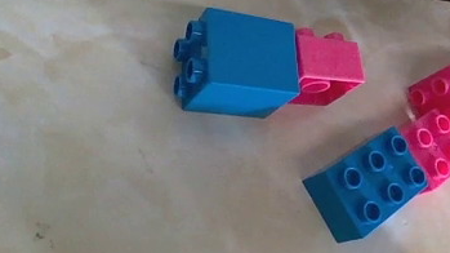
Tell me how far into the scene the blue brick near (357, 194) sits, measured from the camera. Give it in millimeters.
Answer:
213 mm
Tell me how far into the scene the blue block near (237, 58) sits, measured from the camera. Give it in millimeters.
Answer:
192 mm
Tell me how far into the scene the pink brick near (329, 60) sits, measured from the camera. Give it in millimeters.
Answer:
213 mm
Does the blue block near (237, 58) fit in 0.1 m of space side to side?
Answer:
yes
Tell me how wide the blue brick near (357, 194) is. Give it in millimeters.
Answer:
31 mm
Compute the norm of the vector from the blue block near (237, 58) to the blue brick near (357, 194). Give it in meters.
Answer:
0.076 m
